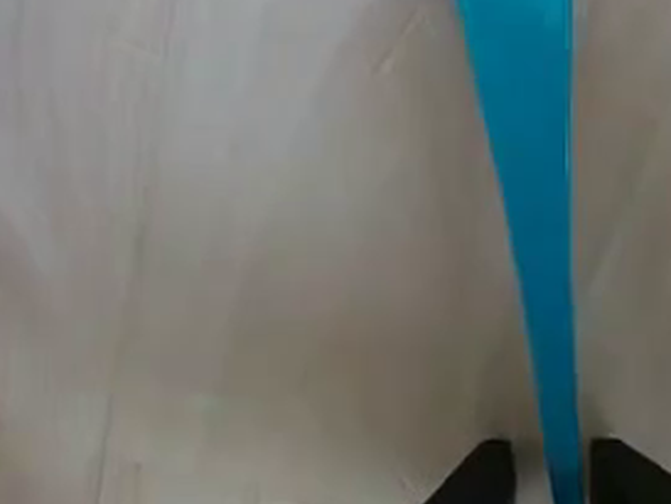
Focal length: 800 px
(1) More than 60 mm between the camera and the surface at x=532, y=111? Return a boolean.
Solution: true
(2) How far is it from the surface at x=119, y=453 over to the blue-handled fork located at x=519, y=156? Measure in mm. Leave out the unit.
Solution: 66
(3) Depth estimate for the surface at x=261, y=382, please. Measure in mm. Leave out the unit.
Solution: 107
(4) Kindly provide the distance between the surface at x=561, y=217 and the surface at x=92, y=60. Measure in mm. Leave out the unit.
Solution: 58
(5) What distance separates the blue-handled fork located at x=519, y=156 from the camera? Measure in mm. Leave out the unit.
Solution: 94
(6) Estimate the camera's range to the surface at x=119, y=453. Measure in mm. Leave out the unit.
Solution: 111
(7) Where along the depth axis is the surface at x=92, y=60, counting from the camera? Measure in mm. Leave out the unit.
Solution: 101
